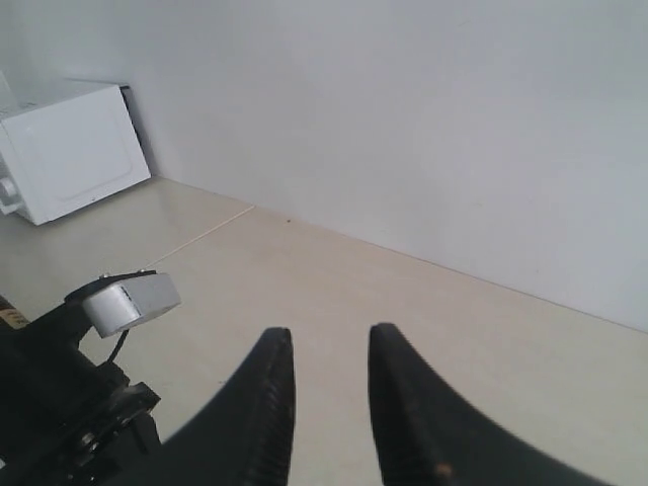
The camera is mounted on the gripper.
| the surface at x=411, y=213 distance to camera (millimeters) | 771 |
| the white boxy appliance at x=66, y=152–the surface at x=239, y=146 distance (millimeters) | 450 |
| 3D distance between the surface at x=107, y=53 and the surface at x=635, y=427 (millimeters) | 1265 |
